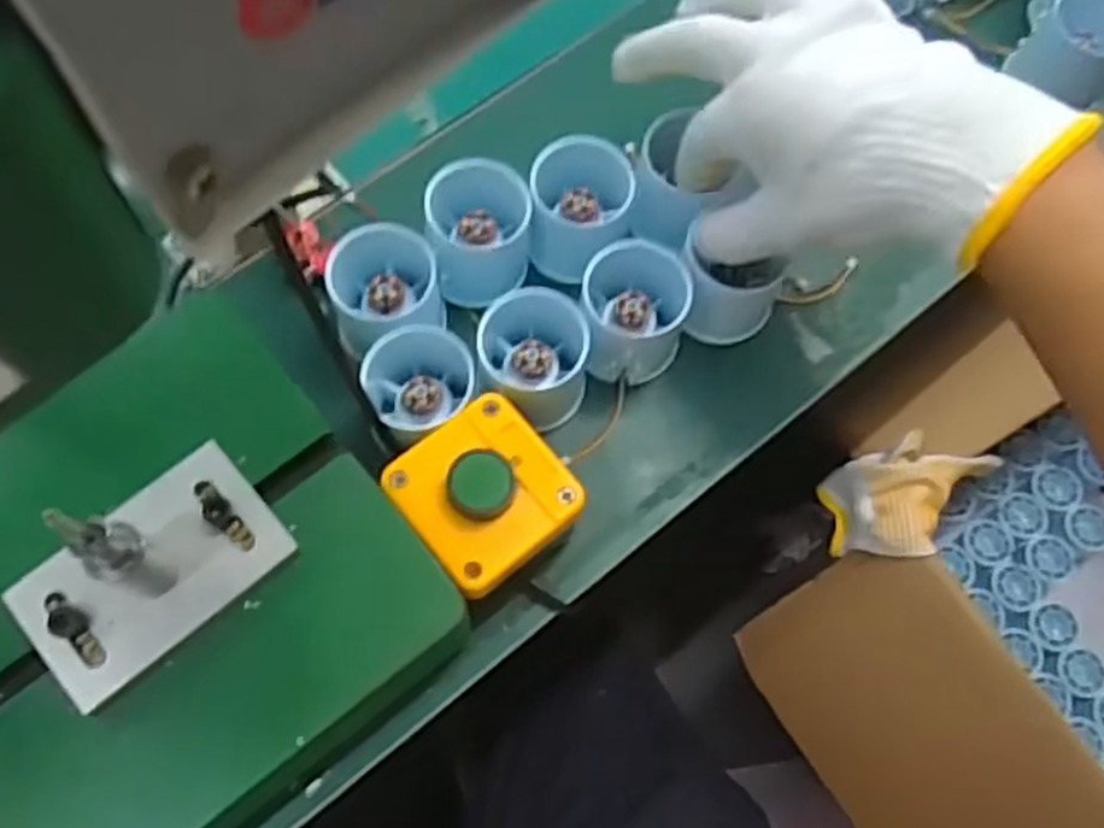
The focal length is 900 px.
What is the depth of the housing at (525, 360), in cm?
43.7
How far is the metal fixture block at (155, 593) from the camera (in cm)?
33.1
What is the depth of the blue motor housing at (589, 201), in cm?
45.7
